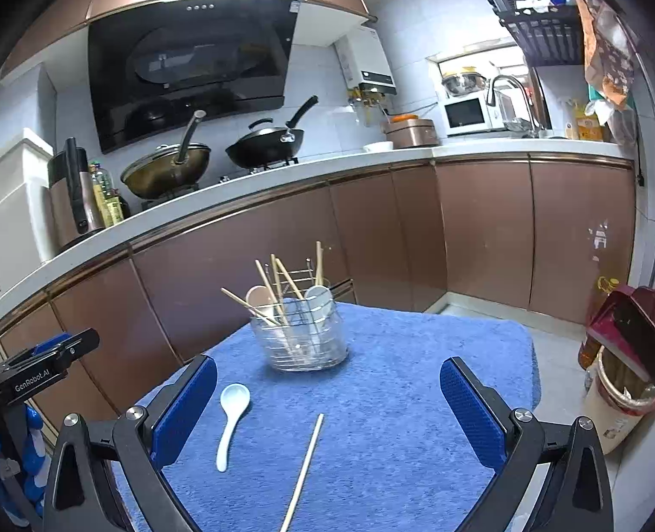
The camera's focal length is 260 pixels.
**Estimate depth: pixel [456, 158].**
Depth: 96.5 centimetres.

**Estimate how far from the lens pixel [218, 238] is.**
Roughly 59.8 centimetres from the viewpoint.

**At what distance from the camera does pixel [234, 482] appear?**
It's about 22.5 centimetres away.

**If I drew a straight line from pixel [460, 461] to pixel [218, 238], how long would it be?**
Estimated: 63.6 centimetres.

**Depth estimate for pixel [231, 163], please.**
I'd say 111.9 centimetres.

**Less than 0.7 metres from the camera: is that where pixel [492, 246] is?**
Nope

